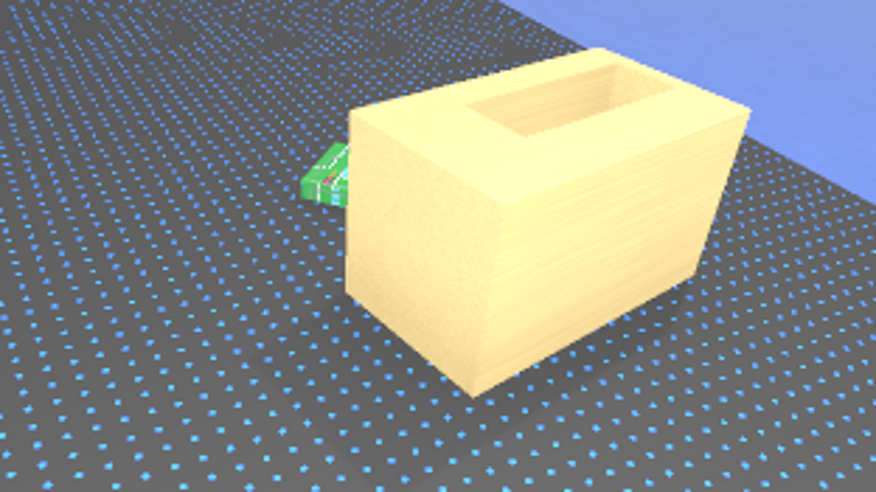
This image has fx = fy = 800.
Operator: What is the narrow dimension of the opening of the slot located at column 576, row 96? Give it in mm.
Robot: 28
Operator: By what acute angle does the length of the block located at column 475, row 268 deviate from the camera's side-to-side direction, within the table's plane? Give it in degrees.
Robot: 41
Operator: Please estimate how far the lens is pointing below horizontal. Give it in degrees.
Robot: 32
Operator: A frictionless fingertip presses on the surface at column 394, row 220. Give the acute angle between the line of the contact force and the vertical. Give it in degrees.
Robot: 90
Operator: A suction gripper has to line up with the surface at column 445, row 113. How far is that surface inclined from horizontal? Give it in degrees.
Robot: 0
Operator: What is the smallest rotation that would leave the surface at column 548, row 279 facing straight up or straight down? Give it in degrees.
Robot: 90
